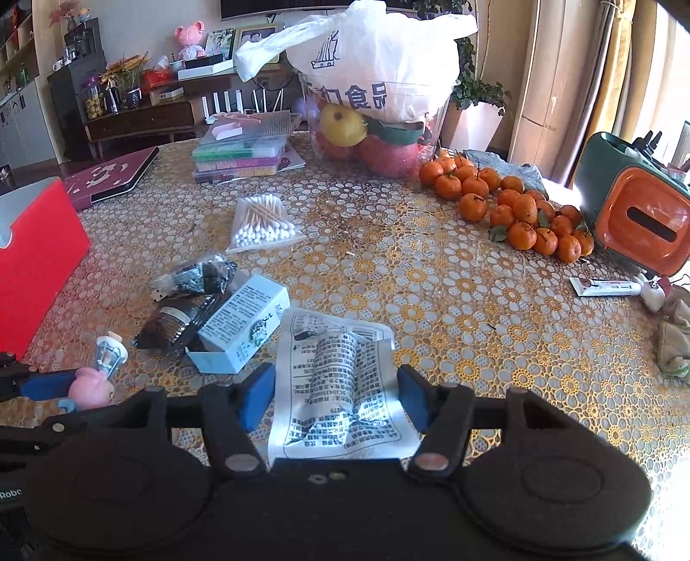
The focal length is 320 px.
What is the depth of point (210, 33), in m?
1.419
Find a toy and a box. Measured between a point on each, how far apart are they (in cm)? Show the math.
Toy: pixel (192, 38), depth ≈ 138.9 cm
Box: pixel (243, 324), depth ≈ 21.8 cm
Gap in the image plane ≈ 185.6 cm
Depth gap = 138.9 - 21.8 = 117.1 cm
Total distance = √(gap in the image plane² + depth gap²) = √(185.6² + 117.1²) = 219.5 cm
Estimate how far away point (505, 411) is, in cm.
7.9
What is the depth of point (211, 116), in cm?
164.3
